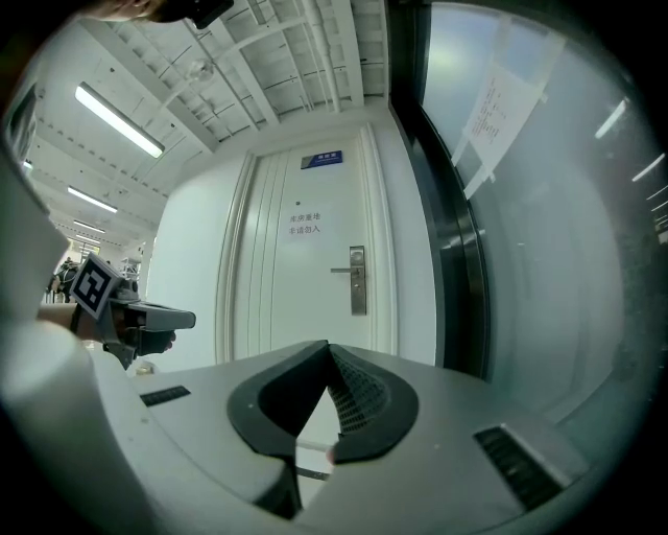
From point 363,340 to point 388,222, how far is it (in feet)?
1.92

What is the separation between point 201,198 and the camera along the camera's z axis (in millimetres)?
1142

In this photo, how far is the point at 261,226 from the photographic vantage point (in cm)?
95.6

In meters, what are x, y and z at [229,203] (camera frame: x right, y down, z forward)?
(-0.778, -0.463, 1.022)

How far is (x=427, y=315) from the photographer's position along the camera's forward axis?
0.63m

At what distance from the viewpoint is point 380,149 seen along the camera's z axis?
866mm

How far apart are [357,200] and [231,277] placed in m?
0.90

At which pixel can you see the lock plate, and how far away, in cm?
(358,280), 75.7 cm

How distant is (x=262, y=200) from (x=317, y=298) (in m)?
0.78

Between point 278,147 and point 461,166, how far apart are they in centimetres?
125.1

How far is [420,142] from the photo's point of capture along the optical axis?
74.3 centimetres

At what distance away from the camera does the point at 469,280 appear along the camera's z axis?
21.47 inches

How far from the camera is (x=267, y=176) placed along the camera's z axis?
105.0 cm

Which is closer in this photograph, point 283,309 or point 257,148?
point 283,309

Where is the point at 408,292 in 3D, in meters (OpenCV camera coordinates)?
(0.349, 0.126, 0.673)

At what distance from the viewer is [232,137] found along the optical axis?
1307mm

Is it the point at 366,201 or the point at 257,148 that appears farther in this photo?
the point at 257,148

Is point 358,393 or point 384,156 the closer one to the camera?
point 358,393
